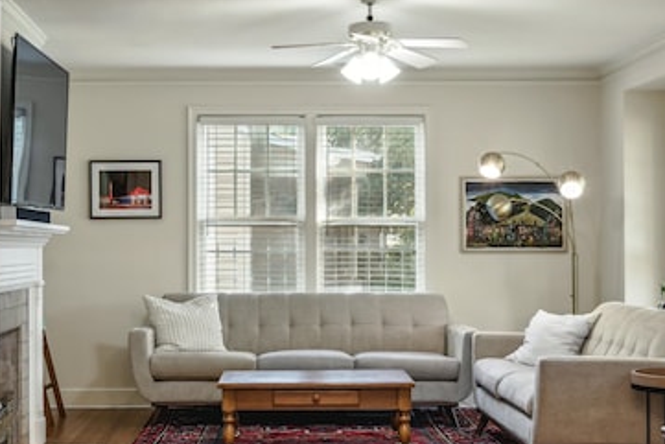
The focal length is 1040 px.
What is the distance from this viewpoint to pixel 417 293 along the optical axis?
7.87 metres

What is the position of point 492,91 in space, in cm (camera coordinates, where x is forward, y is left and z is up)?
(812, -123, 100)

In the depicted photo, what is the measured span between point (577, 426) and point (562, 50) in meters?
3.04

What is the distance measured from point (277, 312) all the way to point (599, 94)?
9.86ft

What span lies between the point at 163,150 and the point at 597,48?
128 inches

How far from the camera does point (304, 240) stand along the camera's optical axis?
8.06m

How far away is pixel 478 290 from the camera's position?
807cm

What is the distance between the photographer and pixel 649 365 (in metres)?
5.25

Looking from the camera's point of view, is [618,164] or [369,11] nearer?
[369,11]

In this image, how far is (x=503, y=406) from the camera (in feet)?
19.9

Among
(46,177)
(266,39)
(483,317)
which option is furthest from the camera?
(483,317)

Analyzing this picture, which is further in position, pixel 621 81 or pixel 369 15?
pixel 621 81

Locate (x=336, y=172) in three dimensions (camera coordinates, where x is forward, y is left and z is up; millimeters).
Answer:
(8088, -27, 383)

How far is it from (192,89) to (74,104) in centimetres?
91

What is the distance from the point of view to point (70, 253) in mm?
7893

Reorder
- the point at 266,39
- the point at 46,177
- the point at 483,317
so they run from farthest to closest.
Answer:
1. the point at 483,317
2. the point at 266,39
3. the point at 46,177

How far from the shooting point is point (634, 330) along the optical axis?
19.4ft

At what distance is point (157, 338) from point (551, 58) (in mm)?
3465

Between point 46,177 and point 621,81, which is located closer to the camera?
point 46,177

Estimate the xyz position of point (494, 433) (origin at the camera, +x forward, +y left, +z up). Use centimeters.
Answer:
(669, -105, -138)

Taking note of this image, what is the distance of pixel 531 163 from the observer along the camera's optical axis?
8.12 metres

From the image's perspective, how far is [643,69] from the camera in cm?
727

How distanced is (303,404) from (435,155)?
2.79 metres
